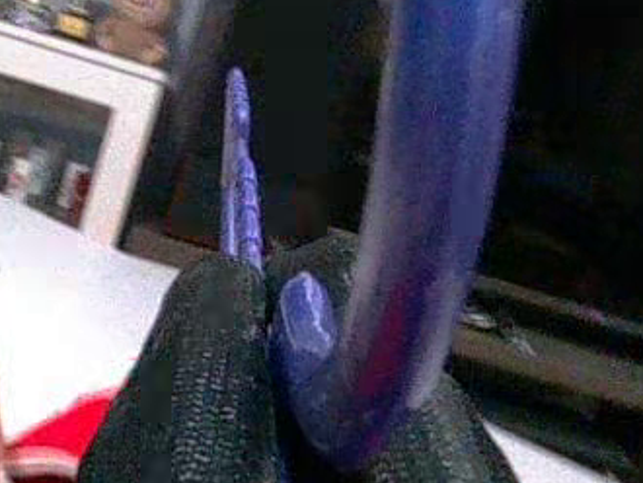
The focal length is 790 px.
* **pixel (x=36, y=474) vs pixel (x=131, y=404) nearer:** pixel (x=131, y=404)
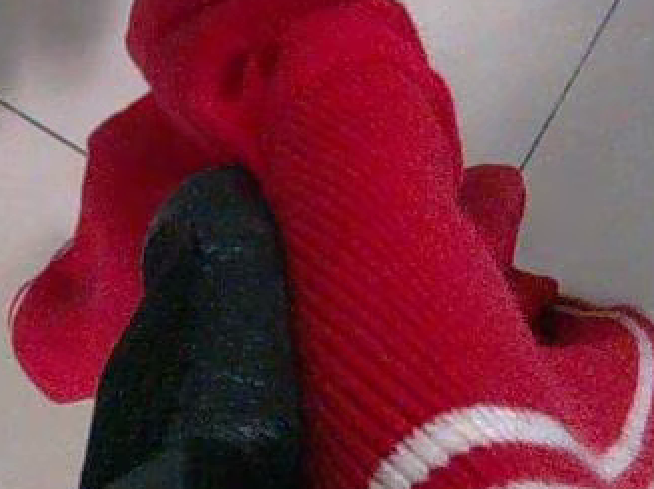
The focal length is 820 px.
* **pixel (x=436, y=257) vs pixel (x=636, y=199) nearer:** pixel (x=436, y=257)
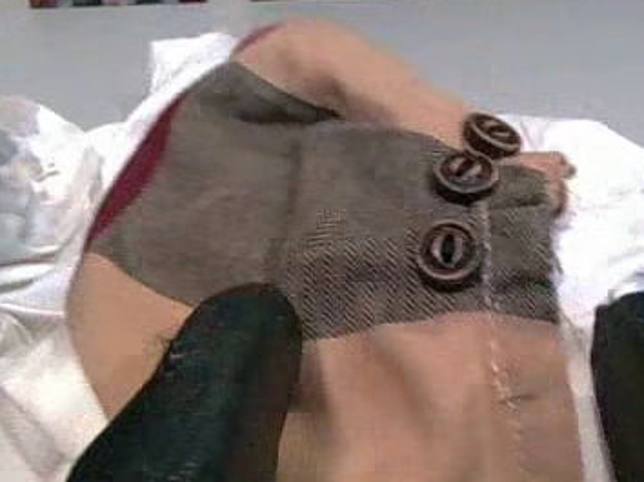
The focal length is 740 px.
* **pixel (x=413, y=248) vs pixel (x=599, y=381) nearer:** pixel (x=599, y=381)
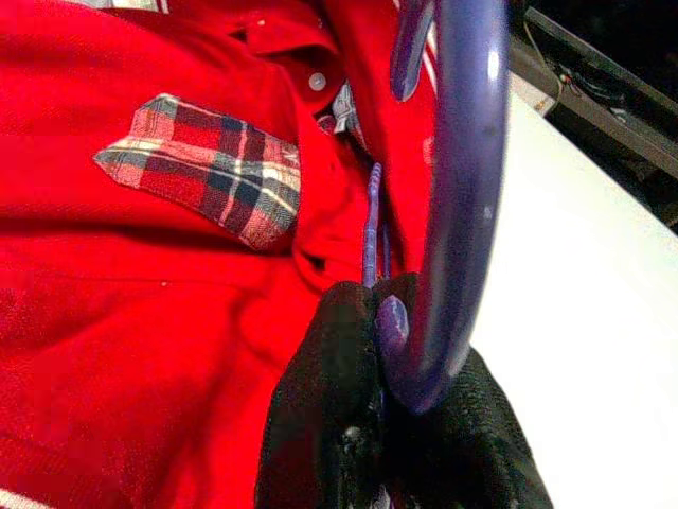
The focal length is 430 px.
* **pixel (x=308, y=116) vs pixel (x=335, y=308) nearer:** pixel (x=335, y=308)
